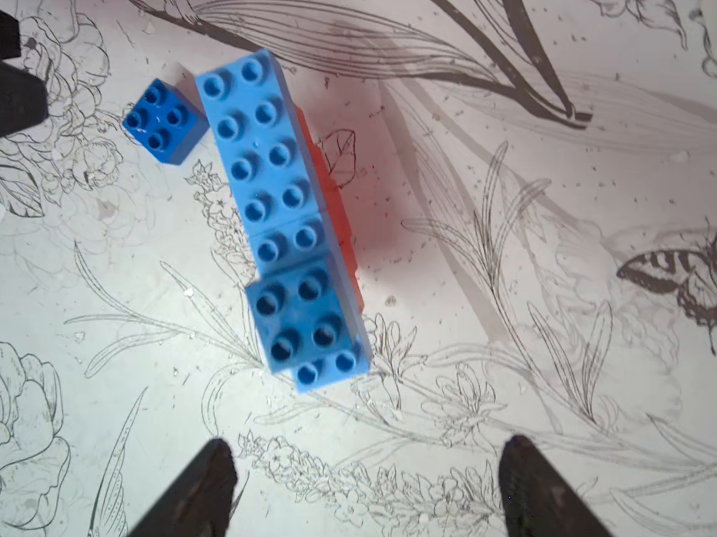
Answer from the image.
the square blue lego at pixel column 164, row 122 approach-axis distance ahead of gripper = 167 millimeters
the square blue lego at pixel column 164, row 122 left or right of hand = Left
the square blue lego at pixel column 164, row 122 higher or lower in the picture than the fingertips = Higher
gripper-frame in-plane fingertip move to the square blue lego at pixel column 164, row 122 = Left by 113 millimeters, up by 29 millimeters
